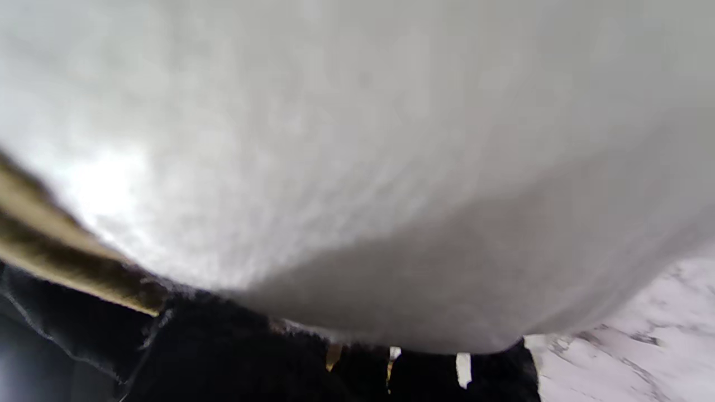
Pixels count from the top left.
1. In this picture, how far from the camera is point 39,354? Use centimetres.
325.4 centimetres
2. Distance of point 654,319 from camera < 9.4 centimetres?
No
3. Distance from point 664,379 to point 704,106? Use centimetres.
20.5 centimetres
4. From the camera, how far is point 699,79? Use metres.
0.062 metres
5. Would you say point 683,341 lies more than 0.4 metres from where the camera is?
No
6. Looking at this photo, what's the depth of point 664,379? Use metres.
0.180 metres
